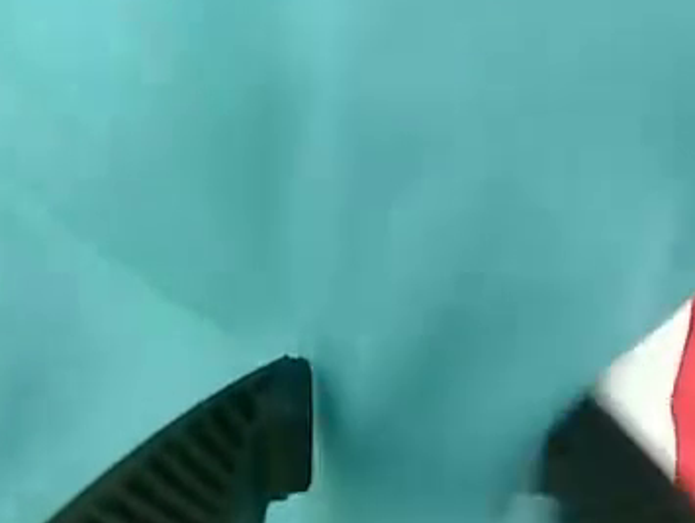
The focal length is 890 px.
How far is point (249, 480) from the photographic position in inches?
4.26

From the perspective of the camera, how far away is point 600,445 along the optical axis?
0.11 meters

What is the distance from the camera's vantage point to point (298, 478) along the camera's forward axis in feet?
0.40

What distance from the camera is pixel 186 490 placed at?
0.10m

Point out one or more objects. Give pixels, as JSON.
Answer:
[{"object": "teal shirt", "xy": [382, 87]}]

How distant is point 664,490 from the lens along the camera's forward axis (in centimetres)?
10.1
